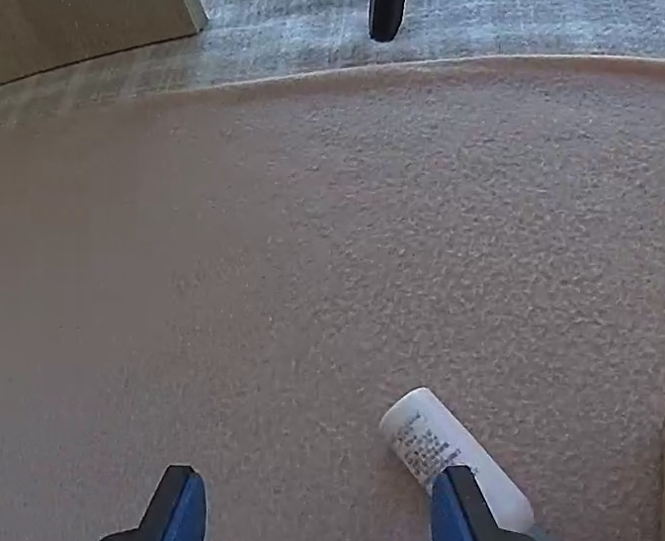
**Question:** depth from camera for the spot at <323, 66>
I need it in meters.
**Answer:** It's 0.290m away.

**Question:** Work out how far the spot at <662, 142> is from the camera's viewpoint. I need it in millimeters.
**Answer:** I'd say 219mm.

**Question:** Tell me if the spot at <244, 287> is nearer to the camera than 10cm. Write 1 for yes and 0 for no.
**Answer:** 0

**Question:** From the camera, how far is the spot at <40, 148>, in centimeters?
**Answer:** Somewhere near 32.8cm.

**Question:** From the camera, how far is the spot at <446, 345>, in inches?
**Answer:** 8.1in.

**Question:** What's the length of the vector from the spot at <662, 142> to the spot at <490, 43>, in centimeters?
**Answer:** They're about 9.6cm apart.

